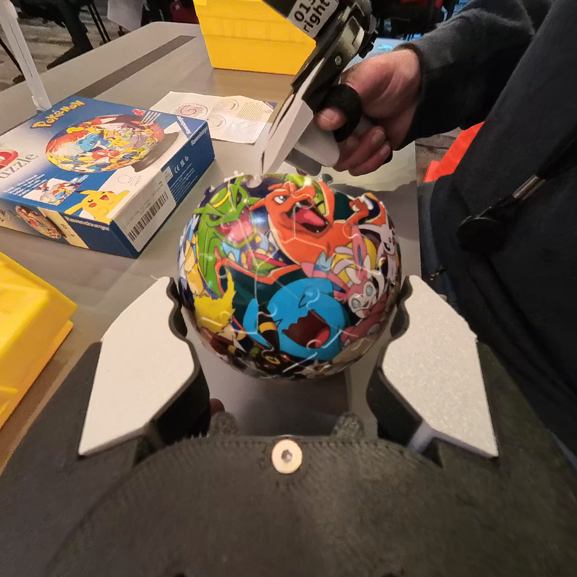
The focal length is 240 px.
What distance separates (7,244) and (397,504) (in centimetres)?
38.7

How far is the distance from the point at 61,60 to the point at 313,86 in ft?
10.945

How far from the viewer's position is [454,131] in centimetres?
181.6

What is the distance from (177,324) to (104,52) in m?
0.857

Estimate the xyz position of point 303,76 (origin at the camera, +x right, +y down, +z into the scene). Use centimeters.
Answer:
(1.4, -19.1, 21.9)

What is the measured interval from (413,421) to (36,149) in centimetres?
39.7

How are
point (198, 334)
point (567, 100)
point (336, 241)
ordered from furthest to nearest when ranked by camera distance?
point (567, 100), point (198, 334), point (336, 241)

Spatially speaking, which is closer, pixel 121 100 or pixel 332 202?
pixel 332 202

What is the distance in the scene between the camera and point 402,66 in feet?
0.680

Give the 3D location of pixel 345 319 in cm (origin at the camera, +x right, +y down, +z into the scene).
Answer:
(2.2, 1.2, 9.5)

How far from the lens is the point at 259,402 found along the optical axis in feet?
0.574

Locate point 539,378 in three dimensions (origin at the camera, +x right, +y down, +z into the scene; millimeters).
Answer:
(188, 68, 182)

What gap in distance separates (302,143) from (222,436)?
0.218 m

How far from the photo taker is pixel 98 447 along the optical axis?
0.054 metres

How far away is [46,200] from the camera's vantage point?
0.706ft

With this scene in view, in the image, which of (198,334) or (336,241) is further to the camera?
(198,334)

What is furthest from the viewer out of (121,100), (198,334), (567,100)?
(121,100)

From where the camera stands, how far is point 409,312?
0.303 ft

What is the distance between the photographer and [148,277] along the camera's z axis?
233 millimetres

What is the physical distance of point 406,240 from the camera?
0.261 metres

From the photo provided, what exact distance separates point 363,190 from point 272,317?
0.275m

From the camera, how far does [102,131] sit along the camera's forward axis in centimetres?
28.0

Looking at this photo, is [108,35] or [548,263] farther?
[108,35]
